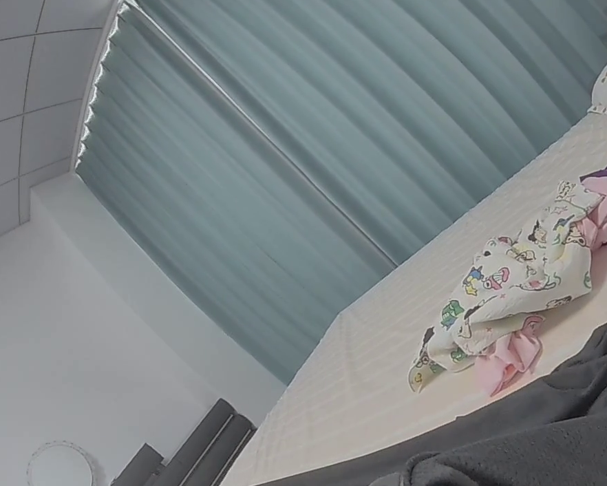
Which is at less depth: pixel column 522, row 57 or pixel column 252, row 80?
pixel column 522, row 57
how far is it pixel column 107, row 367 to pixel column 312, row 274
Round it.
about 6 ft
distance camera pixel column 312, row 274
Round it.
about 8 ft
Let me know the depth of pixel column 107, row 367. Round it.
about 9 ft
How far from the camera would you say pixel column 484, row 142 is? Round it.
about 5 ft
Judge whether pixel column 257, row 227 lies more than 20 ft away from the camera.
no
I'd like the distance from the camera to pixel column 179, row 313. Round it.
about 10 ft
